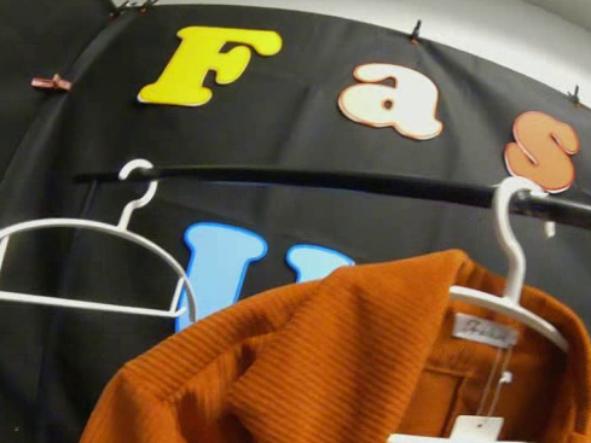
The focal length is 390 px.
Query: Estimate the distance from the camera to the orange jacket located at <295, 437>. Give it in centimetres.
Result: 12.5
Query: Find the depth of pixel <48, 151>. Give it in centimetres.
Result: 76.9
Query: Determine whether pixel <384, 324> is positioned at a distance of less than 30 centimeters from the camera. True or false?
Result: true
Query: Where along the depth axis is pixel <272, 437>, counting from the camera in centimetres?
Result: 12.5
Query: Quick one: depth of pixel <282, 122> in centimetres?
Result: 77.2
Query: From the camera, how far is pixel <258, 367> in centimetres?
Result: 14.3
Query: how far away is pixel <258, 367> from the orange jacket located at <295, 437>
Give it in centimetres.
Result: 3.6
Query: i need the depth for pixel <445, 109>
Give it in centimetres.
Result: 79.6
